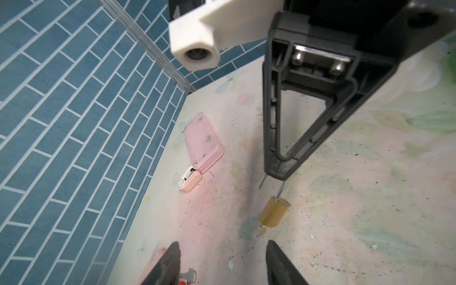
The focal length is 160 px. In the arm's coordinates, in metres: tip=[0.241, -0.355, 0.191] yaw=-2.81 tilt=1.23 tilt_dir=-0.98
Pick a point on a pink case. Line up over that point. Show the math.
Pink case: pixel (205, 146)
Where the gripper would land: (301, 272)
Error right in the image ≈ -0.151 m
Error up in the image ≈ 0.257 m
Image right, in the arm's axes = (cos(yaw), sin(yaw)) = (cos(-2.81), sin(-2.81)) = (-0.946, -0.326)
Image up, in the arm's axes = (-sin(yaw), cos(yaw)) = (0.326, -0.946)
Move = error right × image right + error up × image up = -0.151 × (-0.946, -0.326) + 0.257 × (0.326, -0.946) = (0.227, -0.194) m
New position = tip + move = (0.241, -0.355) + (0.227, -0.194) = (0.468, -0.549) m
Distance to move = √(0.227² + (-0.194)²) = 0.299 m
Lined up to begin with (within 0.02 m)? 0.299 ≥ 0.02, so no
